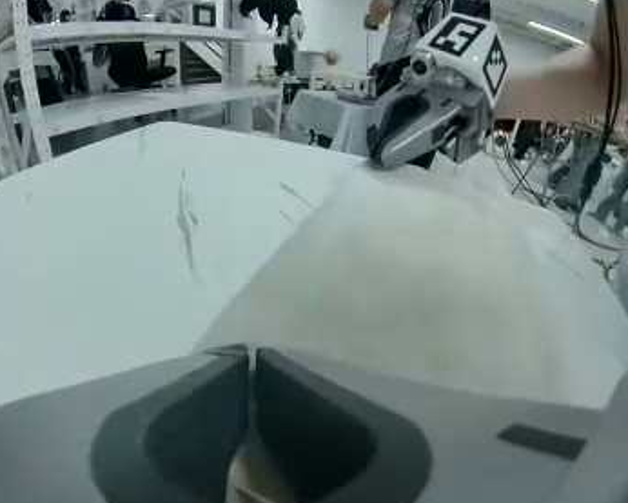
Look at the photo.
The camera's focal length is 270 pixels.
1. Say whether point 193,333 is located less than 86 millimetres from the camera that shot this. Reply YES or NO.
NO.
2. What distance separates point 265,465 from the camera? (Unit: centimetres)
10 centimetres.
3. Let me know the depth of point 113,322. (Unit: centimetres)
12 centimetres.
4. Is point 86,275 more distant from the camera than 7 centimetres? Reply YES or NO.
YES.
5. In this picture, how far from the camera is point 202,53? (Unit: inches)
172 inches.
